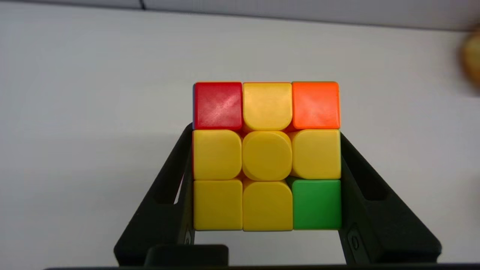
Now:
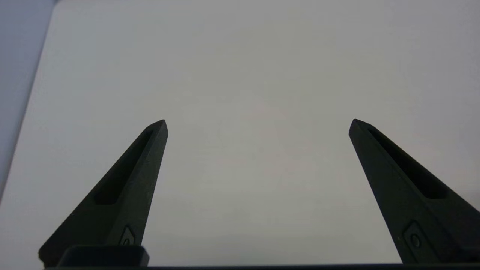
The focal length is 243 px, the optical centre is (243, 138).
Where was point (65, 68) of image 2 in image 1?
out of view
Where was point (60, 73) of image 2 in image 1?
out of view
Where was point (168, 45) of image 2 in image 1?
out of view
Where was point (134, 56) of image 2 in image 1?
out of view
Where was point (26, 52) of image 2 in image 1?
out of view
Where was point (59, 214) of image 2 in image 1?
out of view
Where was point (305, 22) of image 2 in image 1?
[124, 69]
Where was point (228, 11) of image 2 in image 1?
out of view
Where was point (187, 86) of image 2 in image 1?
out of view
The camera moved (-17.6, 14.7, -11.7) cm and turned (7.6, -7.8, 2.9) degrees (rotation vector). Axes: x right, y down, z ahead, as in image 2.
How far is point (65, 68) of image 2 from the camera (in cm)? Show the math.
Match in image 1: out of view, so can't triangulate
Depth ≈ 35.2 cm
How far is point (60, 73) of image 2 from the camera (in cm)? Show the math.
Match in image 1: out of view, so can't triangulate
Depth ≈ 35.0 cm
